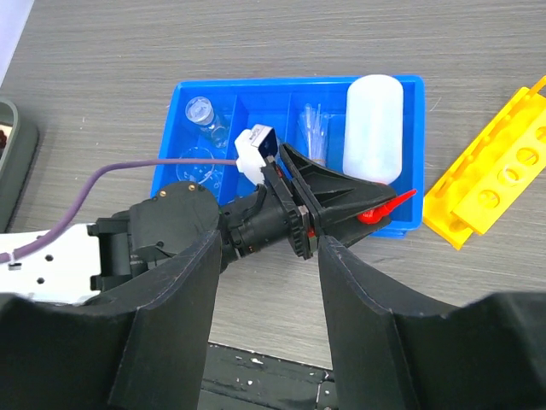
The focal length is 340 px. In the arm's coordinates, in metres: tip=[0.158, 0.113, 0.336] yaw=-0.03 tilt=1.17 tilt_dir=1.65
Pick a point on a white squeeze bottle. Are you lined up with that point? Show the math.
White squeeze bottle: at (374, 128)
Where the gripper would land, going straight down: (329, 284)
Gap right in the picture ≈ 0.063 m
Gap up in the picture ≈ 0.144 m
Picture right, in the arm's axes = (cos(yaw), sin(yaw)) = (cos(-0.03), sin(-0.03)) = (1.000, -0.030)
Picture up, in the arm's axes = (-sin(yaw), cos(yaw)) = (0.030, 1.000)
Move = gap right × picture right + gap up × picture up = 0.063 × (1.000, -0.030) + 0.144 × (0.030, 1.000) = (0.067, 0.142) m
New position = tip + move = (0.158, 0.113) + (0.067, 0.142) = (0.225, 0.255) m
Length of the move = √(0.067² + 0.142²) = 0.157 m
Lined up (within 0.02 m)? 0.157 ≥ 0.02, so no
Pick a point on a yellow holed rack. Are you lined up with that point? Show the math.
Yellow holed rack: at (495, 171)
Where the gripper would land, going straight down: (329, 284)
Gap right in the picture ≈ 0.191 m
Gap up in the picture ≈ 0.114 m
Picture right, in the arm's axes = (cos(yaw), sin(yaw)) = (cos(-0.03), sin(-0.03)) = (1.000, -0.030)
Picture up, in the arm's axes = (-sin(yaw), cos(yaw)) = (0.030, 1.000)
Move = gap right × picture right + gap up × picture up = 0.191 × (1.000, -0.030) + 0.114 × (0.030, 1.000) = (0.194, 0.108) m
New position = tip + move = (0.158, 0.113) + (0.194, 0.108) = (0.352, 0.221) m
Length of the move = √(0.194² + 0.108²) = 0.222 m
Lined up (within 0.02 m)? 0.222 ≥ 0.02, so no
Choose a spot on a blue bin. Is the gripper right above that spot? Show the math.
Blue bin: at (256, 88)
Where the gripper would land, going straight down: (329, 284)
Gap right in the picture ≈ -0.084 m
Gap up in the picture ≈ 0.263 m
Picture right, in the arm's axes = (cos(yaw), sin(yaw)) = (cos(-0.03), sin(-0.03)) = (1.000, -0.030)
Picture up, in the arm's axes = (-sin(yaw), cos(yaw)) = (0.030, 1.000)
Move = gap right × picture right + gap up × picture up = -0.084 × (1.000, -0.030) + 0.263 × (0.030, 1.000) = (-0.076, 0.266) m
New position = tip + move = (0.158, 0.113) + (-0.076, 0.266) = (0.082, 0.379) m
Length of the move = √((-0.076)² + 0.266²) = 0.277 m
Lined up (within 0.02 m)? 0.277 ≥ 0.02, so no
